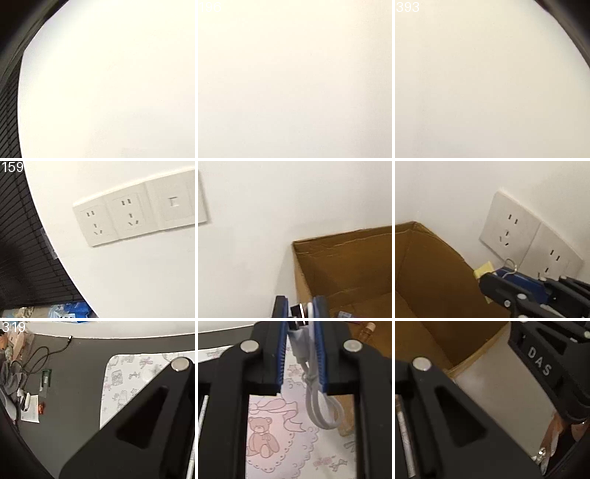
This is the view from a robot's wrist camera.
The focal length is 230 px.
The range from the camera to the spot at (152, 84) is 19.1 cm.
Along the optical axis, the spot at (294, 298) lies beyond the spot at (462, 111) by 23.4 cm.
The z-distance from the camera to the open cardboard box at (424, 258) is 41.7 cm.
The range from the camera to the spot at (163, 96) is 20.7 cm.
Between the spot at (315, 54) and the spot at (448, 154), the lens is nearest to the spot at (315, 54).
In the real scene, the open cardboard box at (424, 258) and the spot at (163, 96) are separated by 52.9 cm, point to point.
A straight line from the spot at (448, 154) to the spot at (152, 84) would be 45.9 cm long.
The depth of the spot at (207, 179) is 29.1 cm.
